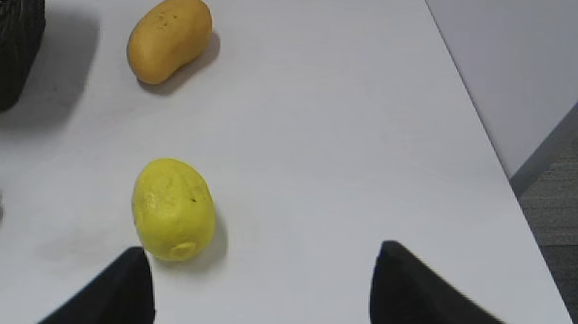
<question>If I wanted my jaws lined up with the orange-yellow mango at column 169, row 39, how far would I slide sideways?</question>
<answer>left 8.6 cm</answer>
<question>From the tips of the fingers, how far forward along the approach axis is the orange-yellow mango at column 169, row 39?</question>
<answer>38.3 cm</answer>
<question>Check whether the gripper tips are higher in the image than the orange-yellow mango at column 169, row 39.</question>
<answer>no</answer>
